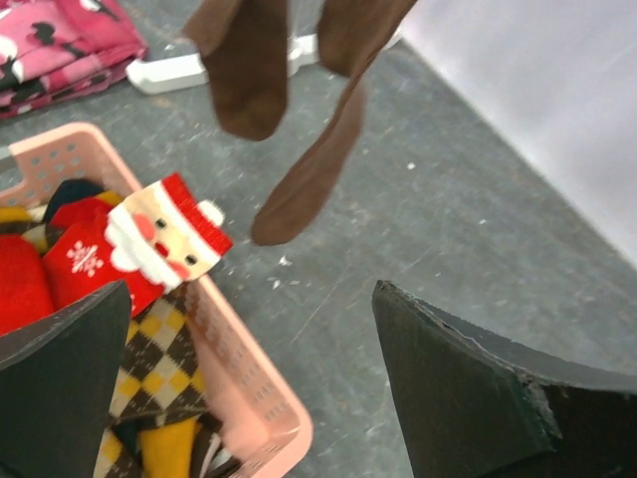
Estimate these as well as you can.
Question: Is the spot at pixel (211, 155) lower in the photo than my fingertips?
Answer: no

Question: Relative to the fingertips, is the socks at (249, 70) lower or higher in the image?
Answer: higher

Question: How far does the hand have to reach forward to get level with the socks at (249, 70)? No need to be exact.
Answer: approximately 21 centimetres

